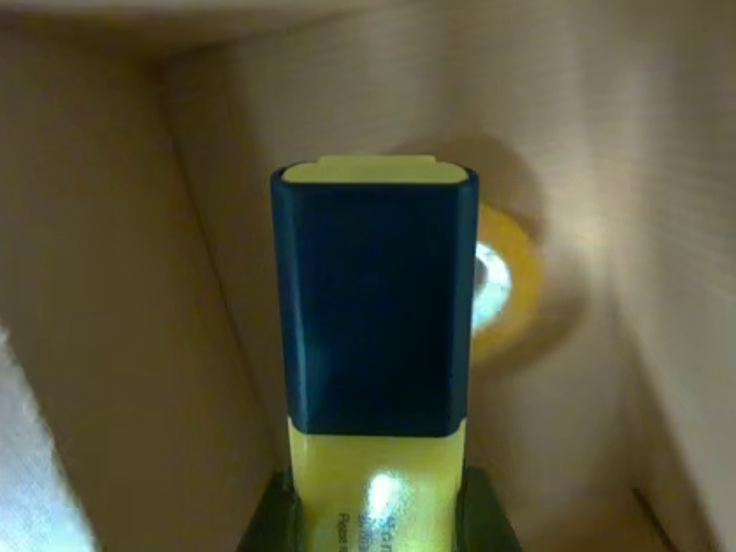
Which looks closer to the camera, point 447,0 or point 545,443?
point 447,0

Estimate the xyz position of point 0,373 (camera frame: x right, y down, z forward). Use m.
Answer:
(-0.139, 0.037, 0.218)

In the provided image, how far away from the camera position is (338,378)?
0.070 meters

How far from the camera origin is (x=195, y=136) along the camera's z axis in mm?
188

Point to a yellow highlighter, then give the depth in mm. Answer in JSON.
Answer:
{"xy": [375, 396], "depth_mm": 70}

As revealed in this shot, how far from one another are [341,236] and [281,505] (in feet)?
0.120

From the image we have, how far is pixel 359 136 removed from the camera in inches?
7.27

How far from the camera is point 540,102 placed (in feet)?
0.583

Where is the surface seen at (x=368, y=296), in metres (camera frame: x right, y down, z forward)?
(0.000, 0.002, 0.067)

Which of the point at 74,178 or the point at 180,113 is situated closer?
the point at 74,178

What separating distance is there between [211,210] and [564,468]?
158mm

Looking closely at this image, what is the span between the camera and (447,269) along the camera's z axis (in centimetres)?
6.5

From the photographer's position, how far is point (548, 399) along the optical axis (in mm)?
203

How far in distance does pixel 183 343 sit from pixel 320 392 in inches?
4.24

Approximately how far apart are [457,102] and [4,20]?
120mm

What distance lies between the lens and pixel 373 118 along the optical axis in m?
0.183

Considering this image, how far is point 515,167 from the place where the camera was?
0.601 ft

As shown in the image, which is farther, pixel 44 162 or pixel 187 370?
pixel 187 370
